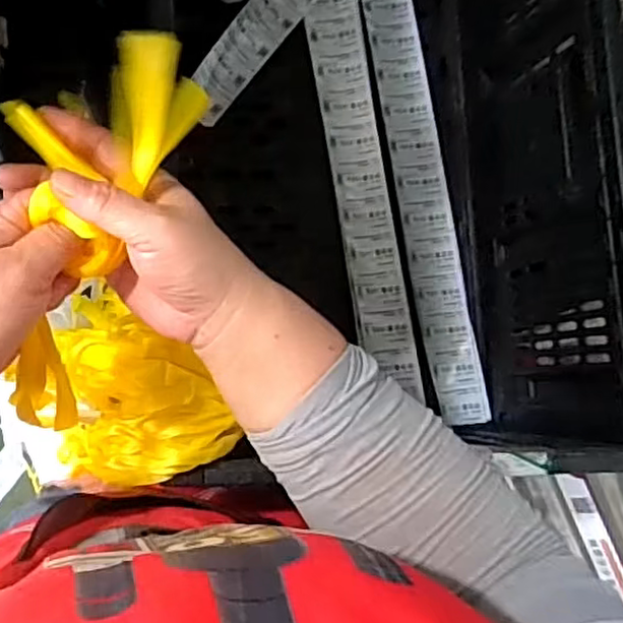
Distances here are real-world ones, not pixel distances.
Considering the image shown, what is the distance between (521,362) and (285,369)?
427 millimetres

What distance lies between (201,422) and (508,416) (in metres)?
0.380

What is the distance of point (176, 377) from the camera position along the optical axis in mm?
447

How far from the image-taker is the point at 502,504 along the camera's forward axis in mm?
381

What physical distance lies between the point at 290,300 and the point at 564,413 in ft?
1.317

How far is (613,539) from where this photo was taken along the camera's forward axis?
73.4 cm

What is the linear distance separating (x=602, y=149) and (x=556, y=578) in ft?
1.247

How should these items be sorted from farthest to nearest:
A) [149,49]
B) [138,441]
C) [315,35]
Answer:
[315,35] > [138,441] > [149,49]

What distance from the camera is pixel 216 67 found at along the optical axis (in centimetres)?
69.8

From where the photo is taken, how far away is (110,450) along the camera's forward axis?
0.461 m

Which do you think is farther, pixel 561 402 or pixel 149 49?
pixel 561 402

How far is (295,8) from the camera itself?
0.732 metres

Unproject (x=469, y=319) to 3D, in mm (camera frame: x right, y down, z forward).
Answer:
(155, 8, 758)

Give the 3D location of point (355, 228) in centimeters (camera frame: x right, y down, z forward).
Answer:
(3.8, -9.0, 73.5)

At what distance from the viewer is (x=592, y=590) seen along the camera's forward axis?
357mm

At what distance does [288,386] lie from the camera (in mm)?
348

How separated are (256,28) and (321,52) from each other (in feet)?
0.252

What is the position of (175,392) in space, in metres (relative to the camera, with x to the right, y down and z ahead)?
(-0.096, 0.056, 0.447)

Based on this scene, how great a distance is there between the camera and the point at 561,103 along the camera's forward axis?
654 mm

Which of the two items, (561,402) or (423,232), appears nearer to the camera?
(561,402)

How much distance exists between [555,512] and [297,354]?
53.7cm

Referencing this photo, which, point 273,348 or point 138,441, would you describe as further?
point 138,441

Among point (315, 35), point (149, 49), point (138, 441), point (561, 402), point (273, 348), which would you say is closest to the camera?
point (149, 49)
